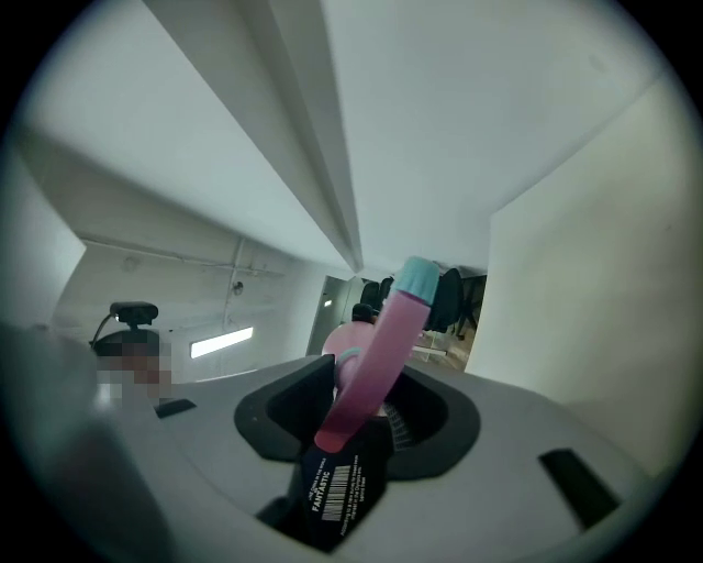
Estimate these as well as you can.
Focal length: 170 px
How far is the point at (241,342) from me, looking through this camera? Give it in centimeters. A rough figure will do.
290
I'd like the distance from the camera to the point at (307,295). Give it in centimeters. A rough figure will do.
356
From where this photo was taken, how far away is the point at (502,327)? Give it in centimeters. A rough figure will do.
36
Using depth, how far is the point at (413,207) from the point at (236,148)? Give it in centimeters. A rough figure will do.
72
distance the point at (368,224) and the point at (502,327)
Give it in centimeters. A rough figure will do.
96
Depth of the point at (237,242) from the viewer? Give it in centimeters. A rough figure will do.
214
